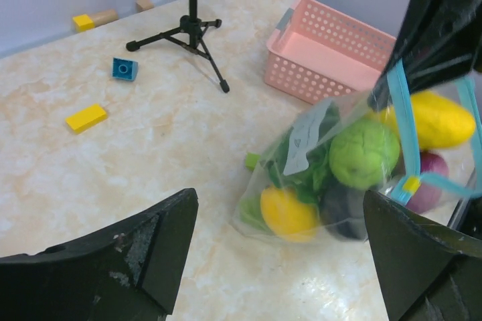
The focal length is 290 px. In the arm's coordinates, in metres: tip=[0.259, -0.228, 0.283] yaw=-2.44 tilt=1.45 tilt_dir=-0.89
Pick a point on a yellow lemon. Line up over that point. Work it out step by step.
Yellow lemon: at (445, 123)
Where the gripper would land: (232, 288)
Gap right in the picture ≈ 0.142 m
Gap up in the picture ≈ 0.089 m
Picture right, in the arm's axes = (cos(yaw), sin(yaw)) = (cos(-2.44), sin(-2.44)) = (-0.764, -0.645)
Picture up, in the arm's axes = (-sin(yaw), cos(yaw)) = (0.645, -0.764)
Move = gap right * picture right + gap up * picture up = 0.142 * (-0.764, -0.645) + 0.089 * (0.645, -0.764) = (-0.051, -0.160) m
Goal = tip + move = (0.259, -0.228) + (-0.051, -0.160) = (0.208, -0.388) m
Distance to move = sqrt((-0.051)^2 + (-0.160)^2) = 0.168 m
Lined up already (within 0.02 m)? 0.168 >= 0.02, so no
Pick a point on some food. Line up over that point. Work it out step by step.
Food: at (290, 215)
Where the gripper would land: (232, 288)
Gap right in the picture ≈ 0.048 m
Gap up in the picture ≈ 0.059 m
Picture right, in the arm's axes = (cos(yaw), sin(yaw)) = (cos(-2.44), sin(-2.44)) = (-0.764, -0.645)
Picture up, in the arm's axes = (-sin(yaw), cos(yaw)) = (0.645, -0.764)
Move = gap right * picture right + gap up * picture up = 0.048 * (-0.764, -0.645) + 0.059 * (0.645, -0.764) = (0.001, -0.076) m
Goal = tip + move = (0.259, -0.228) + (0.001, -0.076) = (0.260, -0.304) m
Distance to move = sqrt(0.001^2 + (-0.076)^2) = 0.076 m
Lined up already (within 0.02 m)? 0.076 >= 0.02, so no
